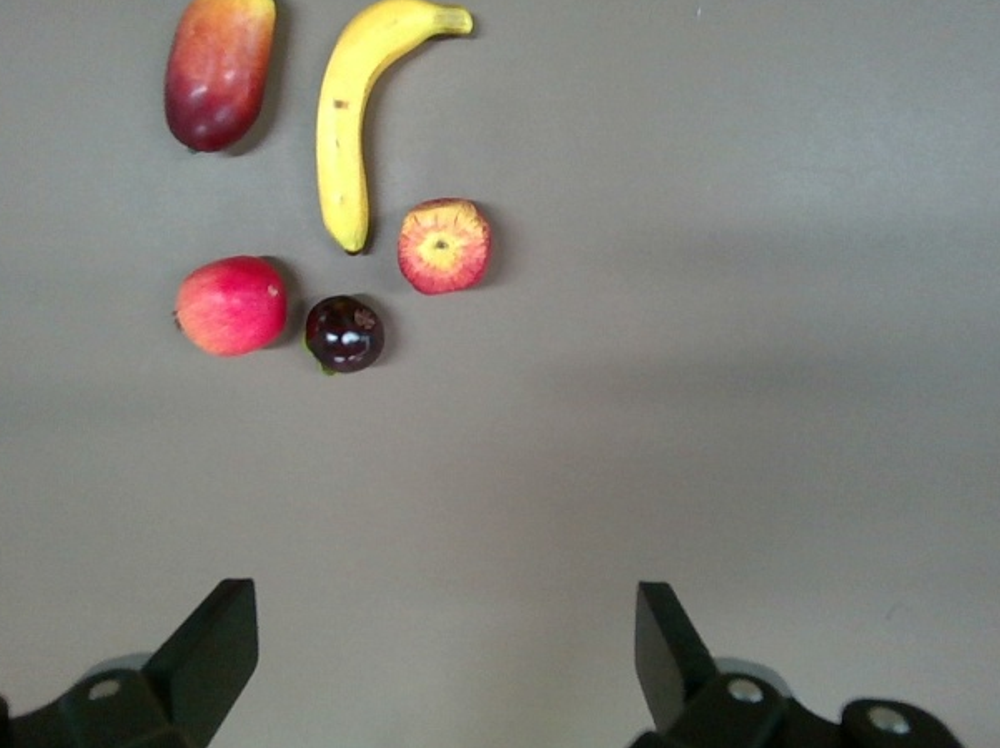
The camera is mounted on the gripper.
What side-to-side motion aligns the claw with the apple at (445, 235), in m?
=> 0.019 metres left.
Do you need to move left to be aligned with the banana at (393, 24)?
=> Yes.
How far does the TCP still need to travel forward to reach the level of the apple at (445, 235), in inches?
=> 11.6 inches.
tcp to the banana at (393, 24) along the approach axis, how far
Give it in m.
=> 0.303 metres.
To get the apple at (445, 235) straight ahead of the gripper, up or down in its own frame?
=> Up.
